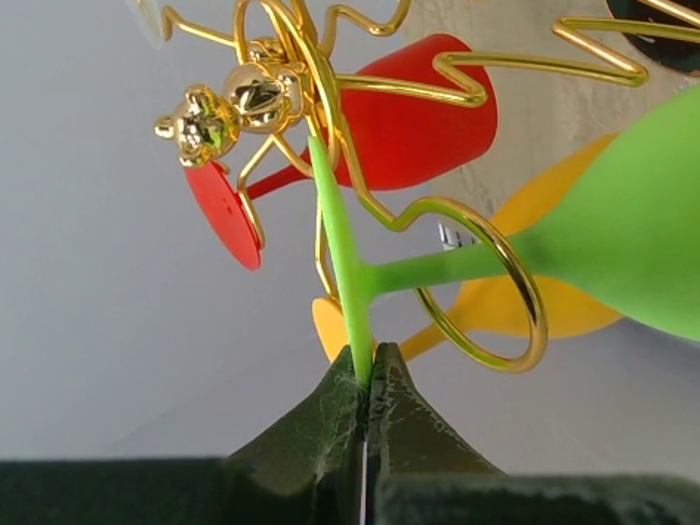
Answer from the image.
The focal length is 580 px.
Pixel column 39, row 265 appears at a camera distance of 54.4 centimetres.
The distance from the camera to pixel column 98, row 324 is 58.3 centimetres.
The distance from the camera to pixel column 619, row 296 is 14.4 centimetres.
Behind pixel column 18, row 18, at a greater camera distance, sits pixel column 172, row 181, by 9.4 centimetres.
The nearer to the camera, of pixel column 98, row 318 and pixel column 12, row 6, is pixel column 12, row 6.
